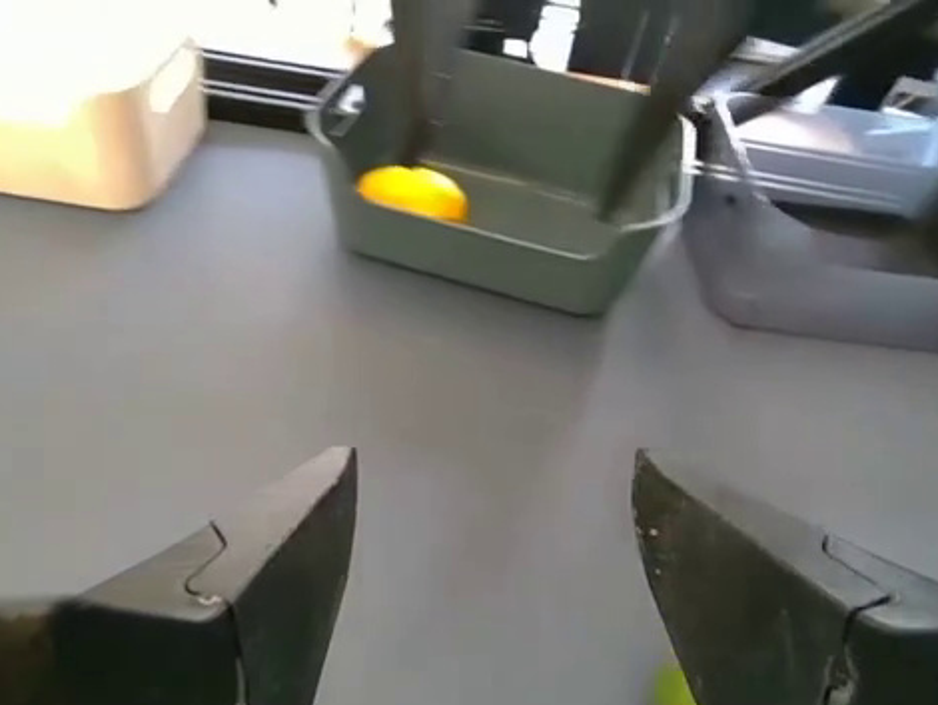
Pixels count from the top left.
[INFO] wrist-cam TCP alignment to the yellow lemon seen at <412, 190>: left 23 mm and up 24 mm
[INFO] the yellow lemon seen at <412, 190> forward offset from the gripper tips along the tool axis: 285 mm
